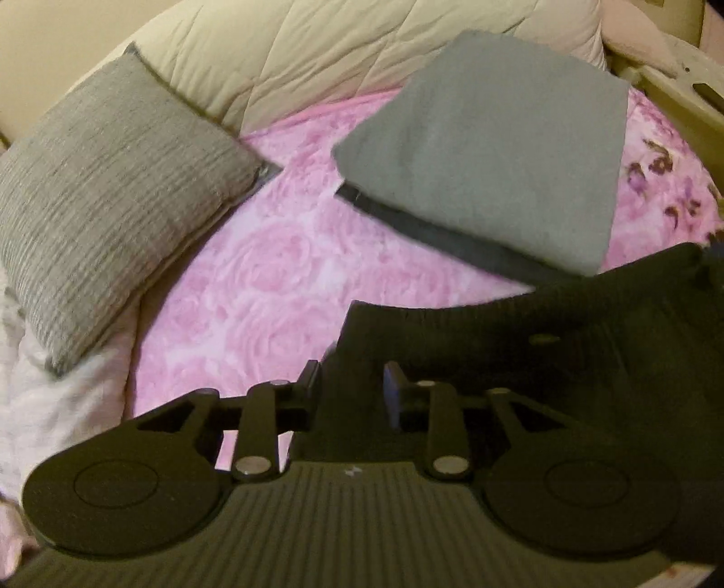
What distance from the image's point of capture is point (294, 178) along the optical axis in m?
0.48

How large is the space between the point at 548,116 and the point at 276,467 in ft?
1.24

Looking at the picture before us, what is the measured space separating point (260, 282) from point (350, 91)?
35.8cm

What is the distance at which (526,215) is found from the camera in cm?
27.2

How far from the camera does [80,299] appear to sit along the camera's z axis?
0.34 meters

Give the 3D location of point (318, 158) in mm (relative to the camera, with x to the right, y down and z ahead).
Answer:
(-64, -216, 489)

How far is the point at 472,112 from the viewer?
31.0 centimetres

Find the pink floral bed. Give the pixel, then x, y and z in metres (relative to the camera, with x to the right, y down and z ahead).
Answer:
[280, 280], at (-0.096, -0.024, 0.408)

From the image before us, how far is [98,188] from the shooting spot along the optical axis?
1.188ft

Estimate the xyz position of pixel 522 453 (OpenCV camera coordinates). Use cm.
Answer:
(3.5, 3.3, 6.2)

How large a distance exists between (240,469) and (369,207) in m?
0.37

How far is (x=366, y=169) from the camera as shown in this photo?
37.3 centimetres

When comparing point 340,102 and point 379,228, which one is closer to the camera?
point 379,228

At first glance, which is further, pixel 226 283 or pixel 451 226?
pixel 226 283

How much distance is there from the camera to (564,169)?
0.26 m

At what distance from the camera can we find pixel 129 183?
38.4 cm

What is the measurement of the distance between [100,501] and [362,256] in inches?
14.16

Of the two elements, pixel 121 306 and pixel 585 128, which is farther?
pixel 121 306
